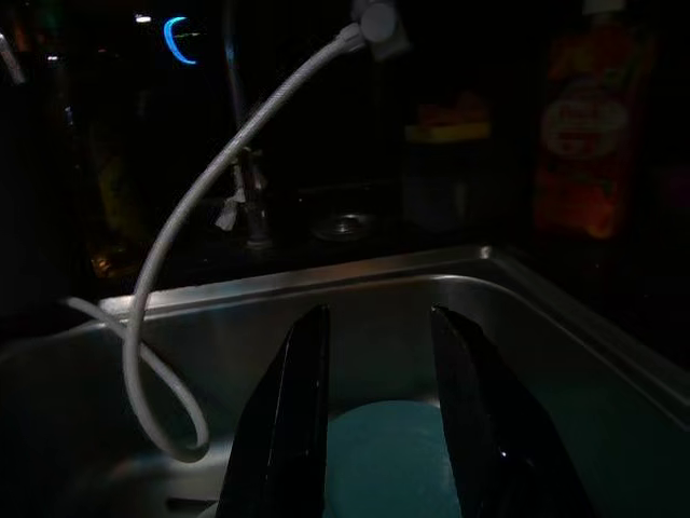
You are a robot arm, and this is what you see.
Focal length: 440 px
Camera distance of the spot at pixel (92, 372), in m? 0.431
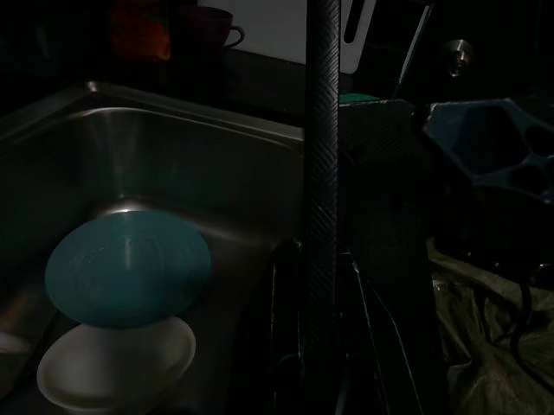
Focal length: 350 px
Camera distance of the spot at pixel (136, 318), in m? 0.432
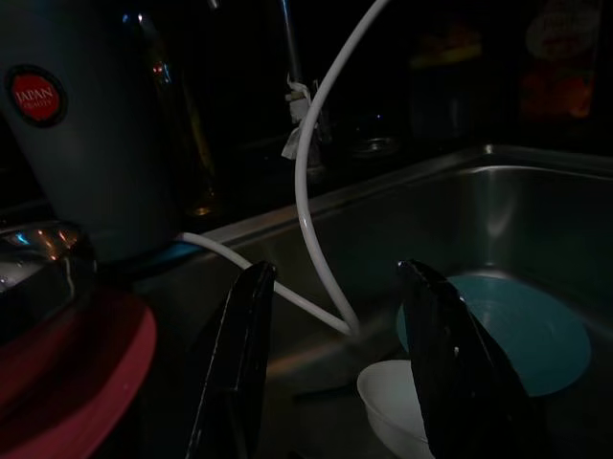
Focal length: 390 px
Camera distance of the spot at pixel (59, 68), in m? 0.306
